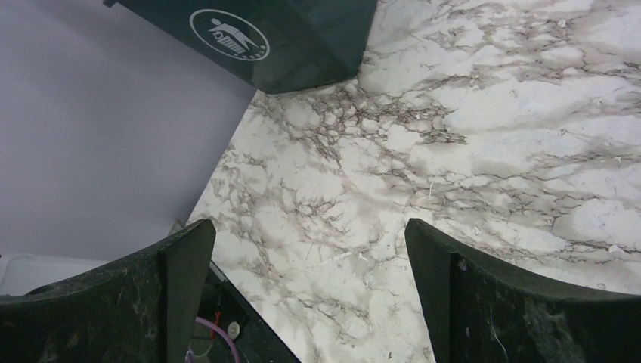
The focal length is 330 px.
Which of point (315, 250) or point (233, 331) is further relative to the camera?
point (233, 331)

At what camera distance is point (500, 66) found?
0.438 m

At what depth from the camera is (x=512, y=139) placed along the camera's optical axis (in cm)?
39.5

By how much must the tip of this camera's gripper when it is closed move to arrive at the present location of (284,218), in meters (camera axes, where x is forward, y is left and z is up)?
(0.444, 0.062, -0.044)

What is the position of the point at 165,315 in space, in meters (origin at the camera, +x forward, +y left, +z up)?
(0.102, 0.050, -0.042)

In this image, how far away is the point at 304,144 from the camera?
62.9 centimetres

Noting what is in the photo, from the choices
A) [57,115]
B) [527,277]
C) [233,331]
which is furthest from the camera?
[57,115]

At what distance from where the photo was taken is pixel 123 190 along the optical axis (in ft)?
2.388

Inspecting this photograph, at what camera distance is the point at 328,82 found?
2.060ft

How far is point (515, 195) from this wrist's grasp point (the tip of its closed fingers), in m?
0.318

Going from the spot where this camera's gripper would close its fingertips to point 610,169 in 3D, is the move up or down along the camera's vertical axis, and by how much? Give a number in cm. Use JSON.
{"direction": "up", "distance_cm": 3.2}

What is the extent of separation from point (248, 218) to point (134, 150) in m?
0.306

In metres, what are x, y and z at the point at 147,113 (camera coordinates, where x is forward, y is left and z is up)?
(0.706, 0.382, 0.153)

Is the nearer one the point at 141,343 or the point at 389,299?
the point at 141,343

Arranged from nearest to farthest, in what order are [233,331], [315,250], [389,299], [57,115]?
1. [389,299]
2. [315,250]
3. [233,331]
4. [57,115]

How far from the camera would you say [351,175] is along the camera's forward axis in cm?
53.2

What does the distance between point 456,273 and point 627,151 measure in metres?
0.355

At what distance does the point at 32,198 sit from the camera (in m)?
0.626

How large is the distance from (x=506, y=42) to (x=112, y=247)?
2.856ft

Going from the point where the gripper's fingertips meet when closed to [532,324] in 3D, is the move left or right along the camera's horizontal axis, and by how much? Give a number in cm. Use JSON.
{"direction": "right", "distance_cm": 4.6}

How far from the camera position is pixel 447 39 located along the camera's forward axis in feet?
1.664

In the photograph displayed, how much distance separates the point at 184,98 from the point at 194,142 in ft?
0.350

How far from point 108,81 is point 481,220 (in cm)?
70.9

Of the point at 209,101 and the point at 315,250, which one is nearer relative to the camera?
the point at 315,250

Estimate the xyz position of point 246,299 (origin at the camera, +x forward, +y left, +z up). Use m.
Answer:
(0.584, 0.138, -0.208)

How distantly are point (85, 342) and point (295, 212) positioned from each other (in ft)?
1.684

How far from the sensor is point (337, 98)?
617 mm
